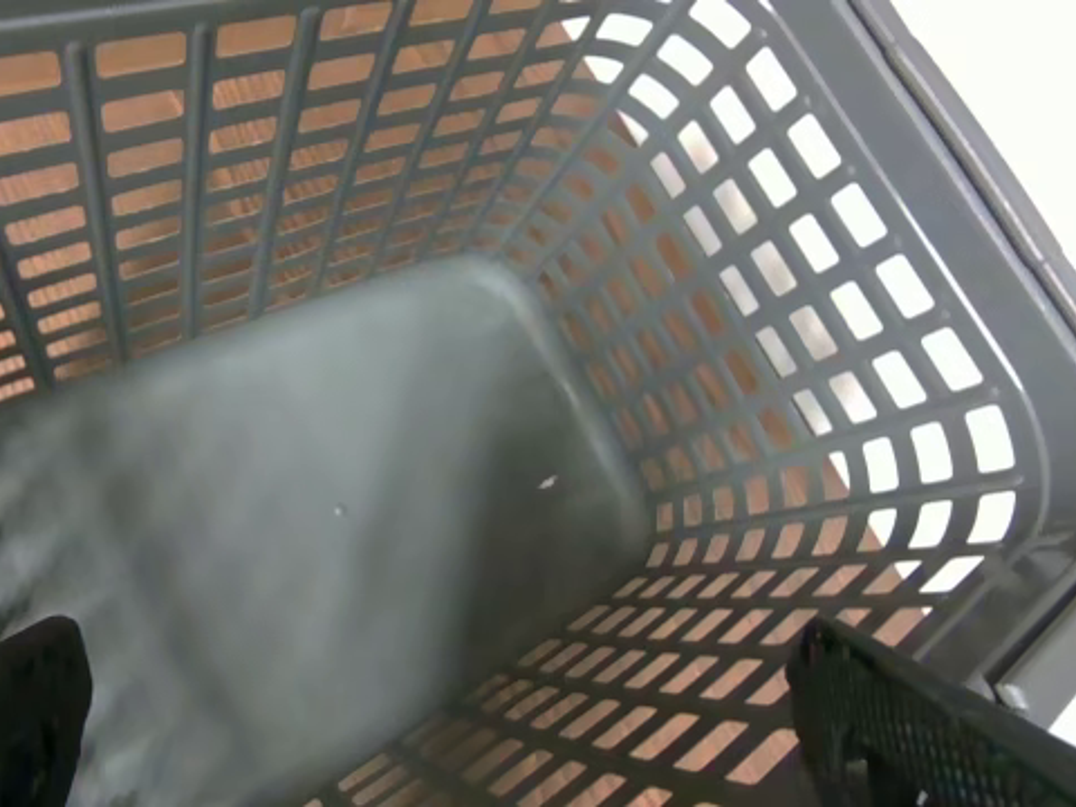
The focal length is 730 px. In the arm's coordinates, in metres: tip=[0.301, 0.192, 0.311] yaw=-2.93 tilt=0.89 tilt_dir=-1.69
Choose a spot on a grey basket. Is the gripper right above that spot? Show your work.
Grey basket: pixel (774, 384)
Where the gripper would land: (205, 677)
Gap right in the image ≈ 0.249 m
Gap up in the image ≈ 0.141 m
Image right, in the arm's axes = (cos(yaw), sin(yaw)) = (cos(-2.93), sin(-2.93)) = (-0.978, -0.210)
Image up, in the arm's axes = (-sin(yaw), cos(yaw)) = (0.210, -0.978)
Move = gap right * image right + gap up * image up = 0.249 * (-0.978, -0.210) + 0.141 * (0.210, -0.978) = (-0.214, -0.190) m
Target = tip + move = (0.301, 0.192) + (-0.214, -0.190) = (0.087, 0.002) m
Distance to move = sqrt((-0.214)^2 + (-0.190)^2) = 0.286 m
Lined up (within 0.02 m)? 0.286 >= 0.02, so no
